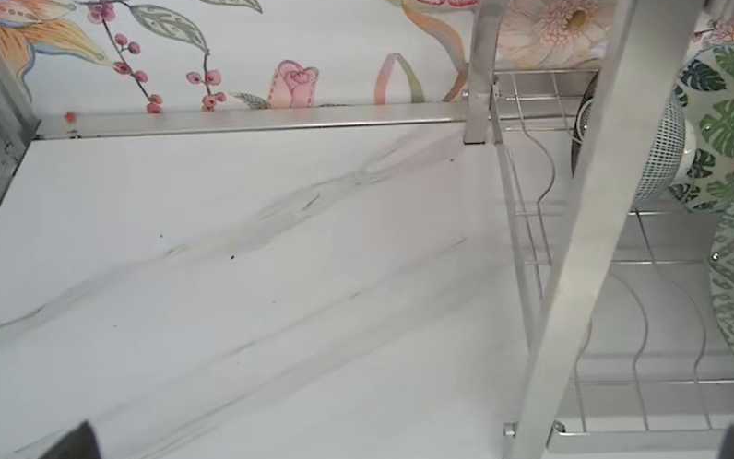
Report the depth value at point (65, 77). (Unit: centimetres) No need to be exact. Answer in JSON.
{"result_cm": 61}
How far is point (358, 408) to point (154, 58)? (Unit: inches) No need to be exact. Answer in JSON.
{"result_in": 14}
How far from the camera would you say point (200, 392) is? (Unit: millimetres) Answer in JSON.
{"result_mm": 465}
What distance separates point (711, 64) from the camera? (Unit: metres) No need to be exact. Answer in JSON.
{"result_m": 0.46}
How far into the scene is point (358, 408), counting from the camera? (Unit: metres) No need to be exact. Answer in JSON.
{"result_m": 0.45}
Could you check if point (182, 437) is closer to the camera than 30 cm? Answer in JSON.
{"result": false}
